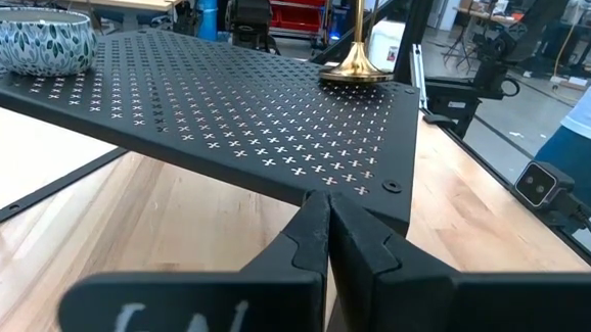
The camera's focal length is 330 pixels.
> Could you tell me how far to the left or right the patterned bowl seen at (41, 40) is from the fingers? Use mm.
My estimate is 175 millimetres to the left.
> How big a vertical shift, in the tool frame, aims the gripper at the patterned bowl? Use mm.
50 millimetres up in the tool frame.
> What is the projected distance from the fingertips to the patterned bowl along the approach direction? Use mm.
Approximately 122 millimetres.
